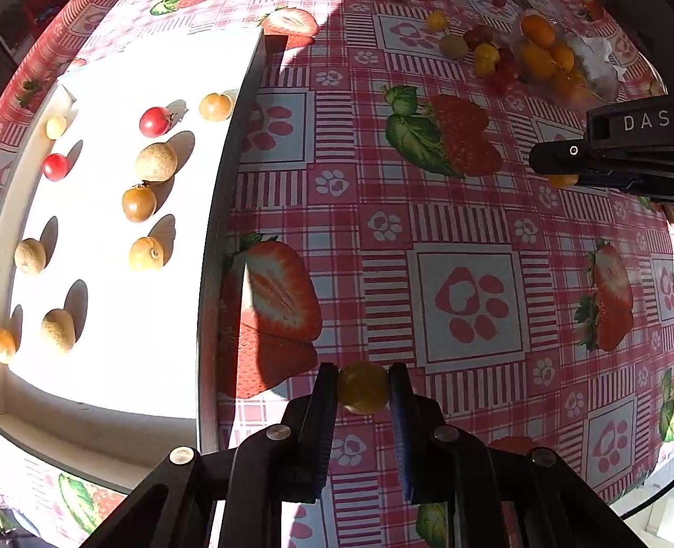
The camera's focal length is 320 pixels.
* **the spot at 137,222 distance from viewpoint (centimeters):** 15.9
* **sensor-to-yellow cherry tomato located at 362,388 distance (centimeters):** 11.2
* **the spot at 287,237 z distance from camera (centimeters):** 17.4
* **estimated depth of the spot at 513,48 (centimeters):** 20.8
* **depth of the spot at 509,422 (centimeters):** 15.6
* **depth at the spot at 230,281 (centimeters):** 16.7
